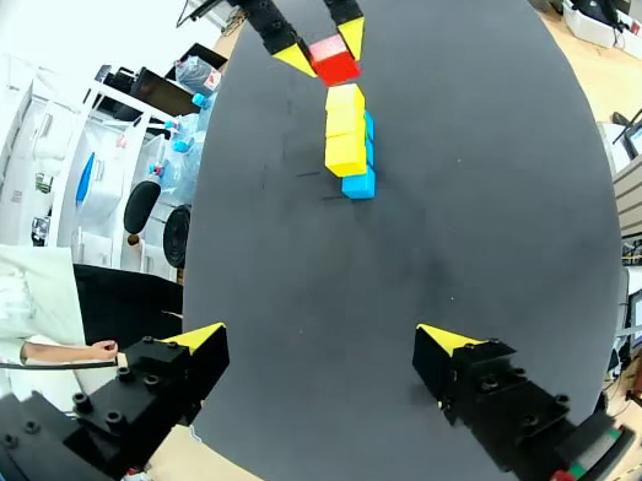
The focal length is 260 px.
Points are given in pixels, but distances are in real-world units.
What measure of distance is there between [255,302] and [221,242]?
12.1cm

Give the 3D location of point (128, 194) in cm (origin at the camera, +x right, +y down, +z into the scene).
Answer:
(-105.9, -24.6, 111.6)

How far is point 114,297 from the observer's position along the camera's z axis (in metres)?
0.770

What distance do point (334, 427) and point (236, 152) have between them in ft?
1.502

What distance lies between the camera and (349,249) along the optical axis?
0.303 m

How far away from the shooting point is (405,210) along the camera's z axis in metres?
0.278

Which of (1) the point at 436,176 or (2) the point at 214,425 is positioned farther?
(2) the point at 214,425

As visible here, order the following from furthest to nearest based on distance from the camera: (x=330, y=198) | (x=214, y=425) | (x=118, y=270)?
(x=118, y=270) → (x=214, y=425) → (x=330, y=198)

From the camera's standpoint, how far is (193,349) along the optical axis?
0.078 meters

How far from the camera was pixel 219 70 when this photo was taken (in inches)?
67.68

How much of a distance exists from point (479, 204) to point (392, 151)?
0.122 meters

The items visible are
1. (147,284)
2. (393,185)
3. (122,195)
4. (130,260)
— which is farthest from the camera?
(130,260)

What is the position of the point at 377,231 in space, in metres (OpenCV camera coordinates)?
(0.065, -0.010, 0.291)

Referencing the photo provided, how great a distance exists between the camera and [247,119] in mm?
421

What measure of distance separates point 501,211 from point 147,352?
0.306 meters

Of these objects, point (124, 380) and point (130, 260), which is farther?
point (130, 260)

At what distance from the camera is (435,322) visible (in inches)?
9.75

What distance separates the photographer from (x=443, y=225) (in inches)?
10.09

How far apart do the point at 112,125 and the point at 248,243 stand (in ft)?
5.860

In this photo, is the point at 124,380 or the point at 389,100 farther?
the point at 389,100

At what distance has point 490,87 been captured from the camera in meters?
0.237

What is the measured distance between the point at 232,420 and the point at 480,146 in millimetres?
552

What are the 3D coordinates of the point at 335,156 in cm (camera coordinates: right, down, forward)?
(1.3, -7.6, 22.6)
